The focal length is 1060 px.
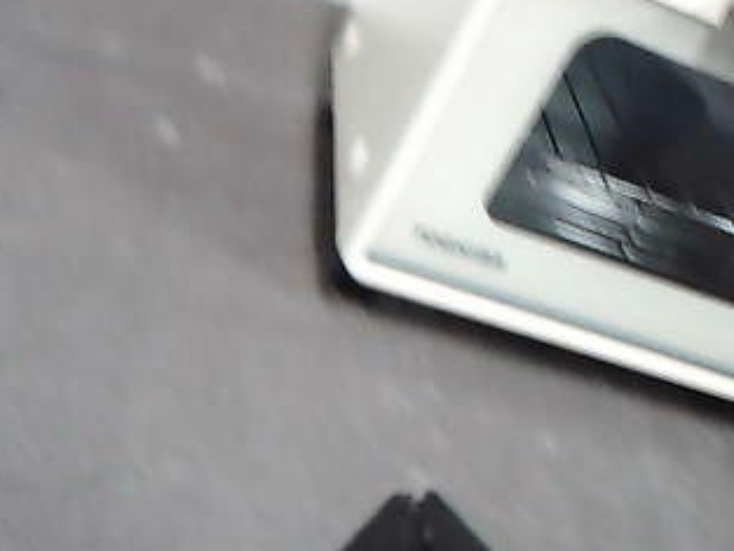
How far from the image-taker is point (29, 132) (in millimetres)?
456

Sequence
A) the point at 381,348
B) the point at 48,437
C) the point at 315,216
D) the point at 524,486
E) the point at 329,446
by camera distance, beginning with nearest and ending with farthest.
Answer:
the point at 48,437 < the point at 329,446 < the point at 524,486 < the point at 381,348 < the point at 315,216

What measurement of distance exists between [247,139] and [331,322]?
0.427ft

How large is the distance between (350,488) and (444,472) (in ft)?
0.143

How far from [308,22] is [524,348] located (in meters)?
0.289

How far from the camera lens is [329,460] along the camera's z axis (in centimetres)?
37.3

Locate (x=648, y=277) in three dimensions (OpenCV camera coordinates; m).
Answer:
(0.116, 0.001, 0.433)

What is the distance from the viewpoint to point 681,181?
1.344 ft

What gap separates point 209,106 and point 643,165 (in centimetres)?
23.0

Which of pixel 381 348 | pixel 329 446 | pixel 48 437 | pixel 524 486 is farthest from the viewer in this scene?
pixel 381 348

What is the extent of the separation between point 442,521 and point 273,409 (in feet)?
0.881

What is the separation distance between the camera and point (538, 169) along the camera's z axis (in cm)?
39.8

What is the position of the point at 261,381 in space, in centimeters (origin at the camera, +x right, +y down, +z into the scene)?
(-3.9, 3.9, 39.3)

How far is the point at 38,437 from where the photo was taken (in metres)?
0.330

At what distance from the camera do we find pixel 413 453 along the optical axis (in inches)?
15.53

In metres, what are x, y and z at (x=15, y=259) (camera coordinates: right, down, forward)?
(-0.126, -0.006, 0.390)

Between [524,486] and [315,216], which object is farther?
[315,216]

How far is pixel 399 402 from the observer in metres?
0.415

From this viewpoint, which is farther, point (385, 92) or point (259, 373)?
point (385, 92)

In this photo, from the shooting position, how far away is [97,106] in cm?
49.3

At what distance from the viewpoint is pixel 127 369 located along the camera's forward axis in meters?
0.369

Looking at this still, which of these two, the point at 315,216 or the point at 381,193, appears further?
the point at 315,216

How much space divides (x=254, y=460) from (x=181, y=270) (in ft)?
0.321
